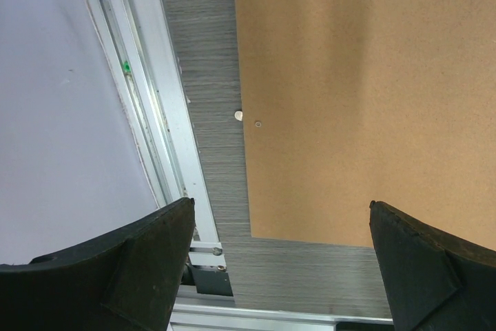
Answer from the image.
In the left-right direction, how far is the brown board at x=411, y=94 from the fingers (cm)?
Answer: The TCP must translate sideways to align with the brown board, by 9 cm to the right.
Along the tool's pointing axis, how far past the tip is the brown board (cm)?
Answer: The forward offset of the brown board from the gripper's fingertips along the gripper's pointing direction is 9 cm.
